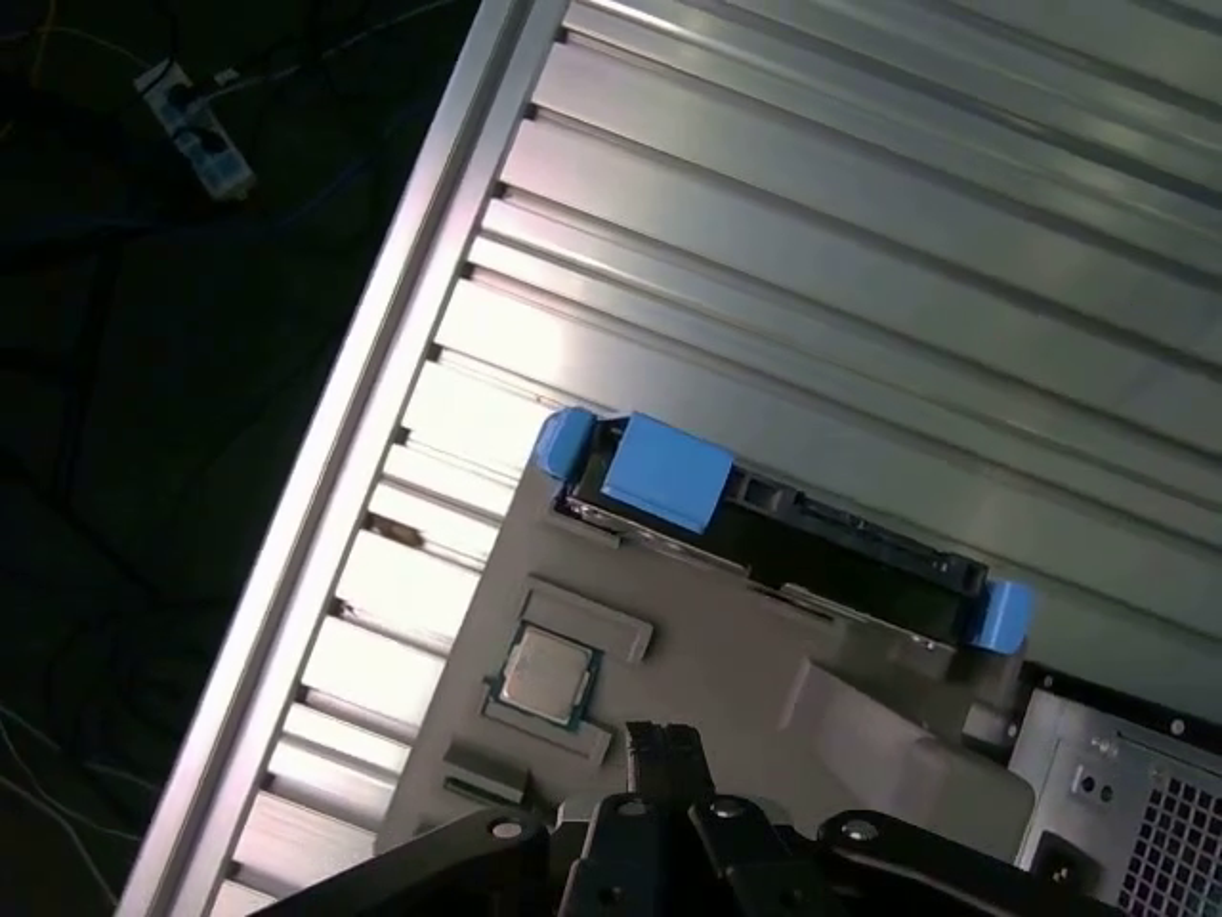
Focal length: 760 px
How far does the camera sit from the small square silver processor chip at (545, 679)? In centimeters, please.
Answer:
It's 31.1 centimeters away.
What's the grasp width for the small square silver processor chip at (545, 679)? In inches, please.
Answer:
Around 1.3 inches across.
